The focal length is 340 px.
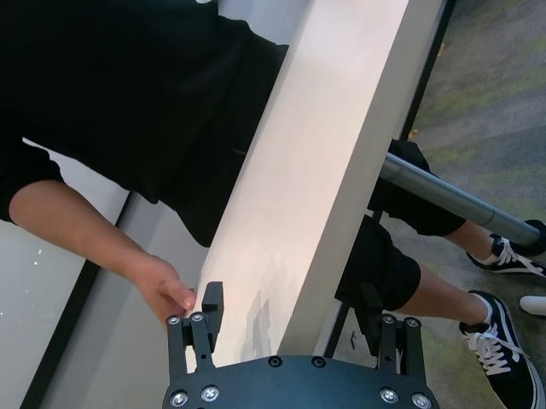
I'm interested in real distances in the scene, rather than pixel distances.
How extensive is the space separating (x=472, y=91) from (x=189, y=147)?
120.3cm

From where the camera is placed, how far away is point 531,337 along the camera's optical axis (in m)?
0.764

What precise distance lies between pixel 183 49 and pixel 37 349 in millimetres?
1139

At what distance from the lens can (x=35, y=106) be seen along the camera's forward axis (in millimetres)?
457

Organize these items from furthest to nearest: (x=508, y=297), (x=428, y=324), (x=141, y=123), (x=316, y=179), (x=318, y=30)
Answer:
(x=428, y=324), (x=508, y=297), (x=141, y=123), (x=318, y=30), (x=316, y=179)

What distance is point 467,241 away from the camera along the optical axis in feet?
2.673

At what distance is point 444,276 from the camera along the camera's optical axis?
1046 mm

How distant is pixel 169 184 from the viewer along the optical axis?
0.546m

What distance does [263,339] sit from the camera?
173 millimetres

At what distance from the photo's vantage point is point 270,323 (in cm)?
17.1

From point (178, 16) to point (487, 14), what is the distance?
4.676 ft

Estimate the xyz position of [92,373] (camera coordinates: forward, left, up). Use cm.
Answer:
(115.7, 61.5, -57.9)

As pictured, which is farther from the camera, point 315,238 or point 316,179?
point 316,179

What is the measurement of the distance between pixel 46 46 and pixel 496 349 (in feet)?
3.285

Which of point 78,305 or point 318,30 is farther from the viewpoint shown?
point 78,305

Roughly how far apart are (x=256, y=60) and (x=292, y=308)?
0.483 m

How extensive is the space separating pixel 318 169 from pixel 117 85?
399mm

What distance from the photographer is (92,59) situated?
0.445 meters

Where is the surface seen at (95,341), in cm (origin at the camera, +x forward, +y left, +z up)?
(115.9, 60.4, -46.6)

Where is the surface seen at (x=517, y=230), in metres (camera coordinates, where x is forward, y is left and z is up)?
(0.405, -0.303, -0.028)

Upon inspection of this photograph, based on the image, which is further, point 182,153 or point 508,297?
point 508,297

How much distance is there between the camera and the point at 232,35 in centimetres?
52.2

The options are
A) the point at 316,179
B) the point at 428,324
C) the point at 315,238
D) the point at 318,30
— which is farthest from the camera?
the point at 428,324
